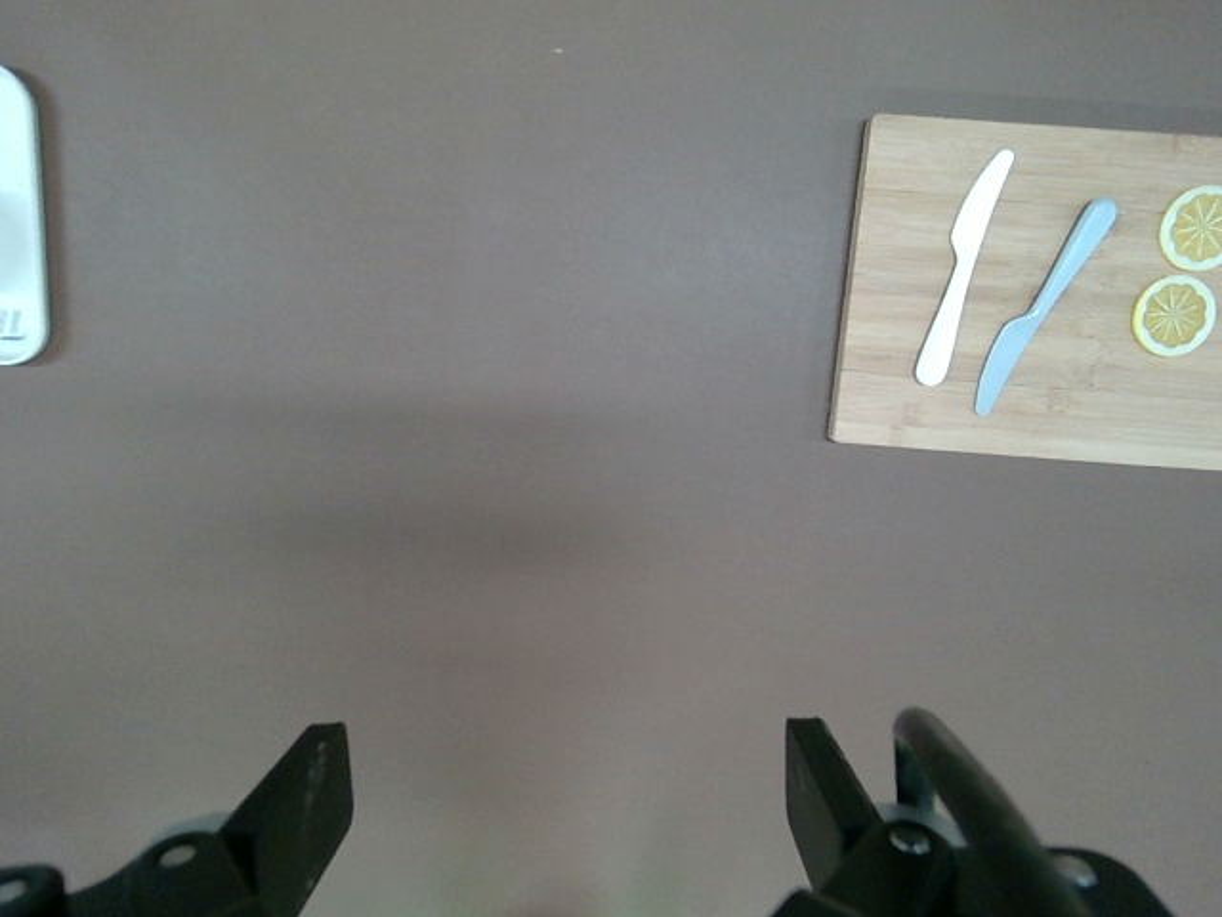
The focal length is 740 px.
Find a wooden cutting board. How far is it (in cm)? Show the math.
Location: (1089, 396)
Opposite edges: (1025, 454), (1048, 126)
Span in the image = √((1048 − 1025)² + (454 − 126)²) = 329 px
True span ≈ 23.7 cm
Distance from the camera = focal length × true span ÷ span in the image = 740 × 23.7 ÷ 329 = 53.3 cm
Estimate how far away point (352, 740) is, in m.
0.632
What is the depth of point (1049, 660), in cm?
60.5
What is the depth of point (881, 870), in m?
0.098
